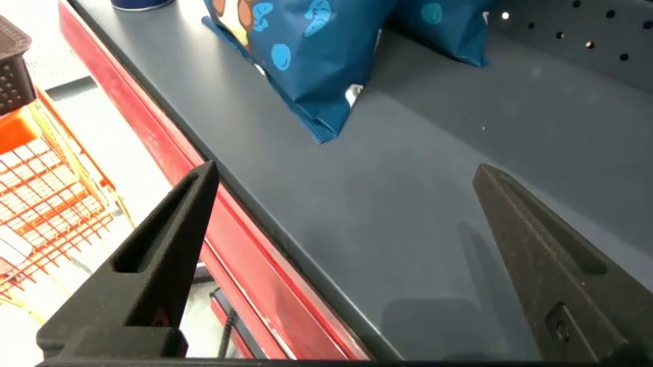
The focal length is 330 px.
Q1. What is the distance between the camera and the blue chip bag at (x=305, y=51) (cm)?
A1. 36.3

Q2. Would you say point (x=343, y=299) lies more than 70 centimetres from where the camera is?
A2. nope

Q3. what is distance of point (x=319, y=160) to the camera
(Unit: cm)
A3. 37.7

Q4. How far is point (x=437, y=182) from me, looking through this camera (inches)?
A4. 13.8

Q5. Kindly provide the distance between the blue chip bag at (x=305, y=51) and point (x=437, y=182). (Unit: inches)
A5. 7.9

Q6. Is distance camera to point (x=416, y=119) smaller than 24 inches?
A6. yep

